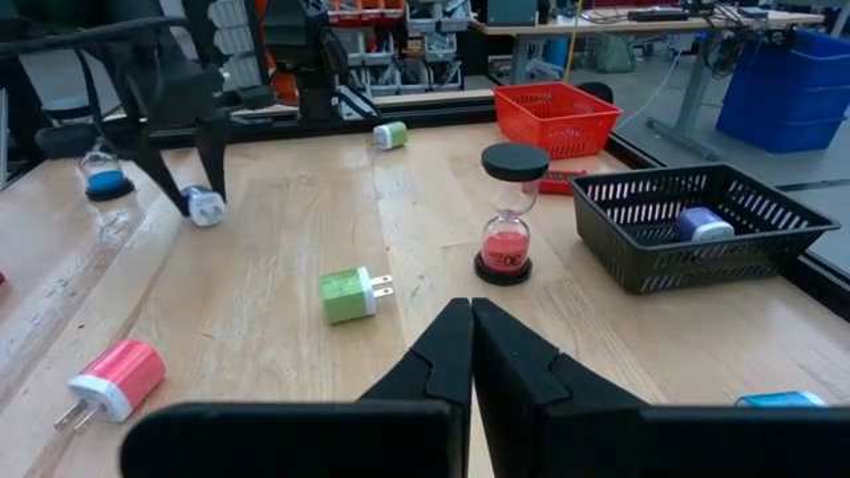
Q1. After a 90-degree clockwise rotation of the image, is the green plug adapter positioned above or below the red-sand hourglass?
A1. Above.

Q2. Seen from the camera, does reaching the red-sand hourglass from its right put the hand between the green plug adapter and the red-sand hourglass?
A2. No.

Q3. If the green plug adapter were set centered on the black basket near x=691, y=229, would some of the black basket near x=691, y=229 still show around it when seen from above?
A3. Yes.

Q4. If objects in the photo were listed from top to bottom, which of the green plug adapter or the red-sand hourglass would come later?
A4. The green plug adapter.

Q5. If a label said the black basket near x=691, y=229 is shorter than the green plug adapter, would the label be inaccurate?
A5. Yes.

